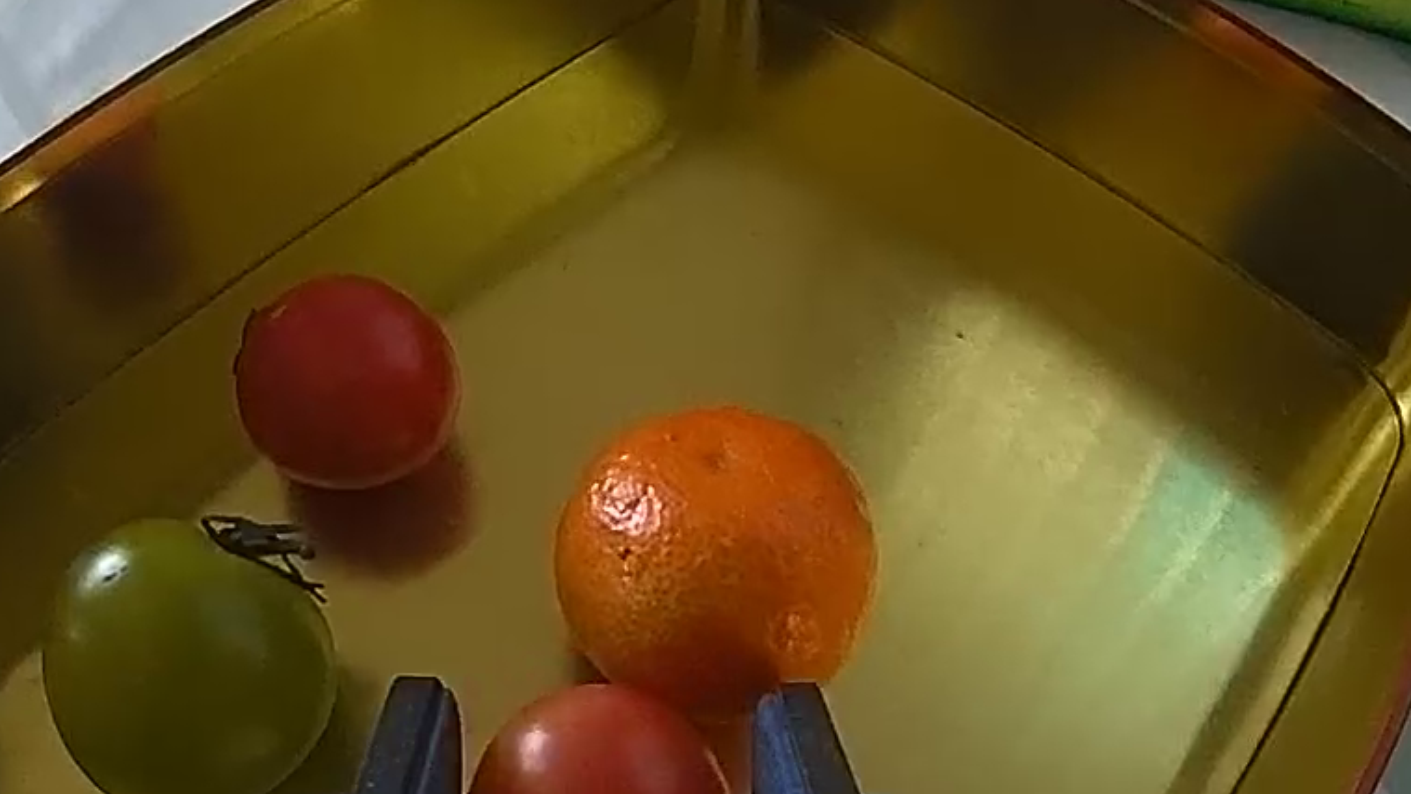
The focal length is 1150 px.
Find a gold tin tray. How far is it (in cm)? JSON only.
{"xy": [1190, 199], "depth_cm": 19.1}
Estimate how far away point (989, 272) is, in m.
0.194
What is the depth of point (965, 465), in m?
0.172
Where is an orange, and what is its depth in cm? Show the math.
Location: (716, 562)
Opposite edges: (583, 470), (850, 655)
Apparent size = √((850 - 583)² + (655 - 470)²) = 325 px
Real size ≈ 3.9 cm
Depth = focal length · real size / apparent size = 1150 · 3.9 / 325 = 13.8 cm
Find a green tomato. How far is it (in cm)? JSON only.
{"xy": [190, 692], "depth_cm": 12.2}
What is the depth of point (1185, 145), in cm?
18.5
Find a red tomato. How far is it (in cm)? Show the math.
Location: (348, 380)
Opposite edges: (235, 383), (460, 383)
Apparent size = 460 - 235 = 225 px
Real size ≈ 3.2 cm
Depth = focal length · real size / apparent size = 1150 · 3.2 / 225 = 16.4 cm
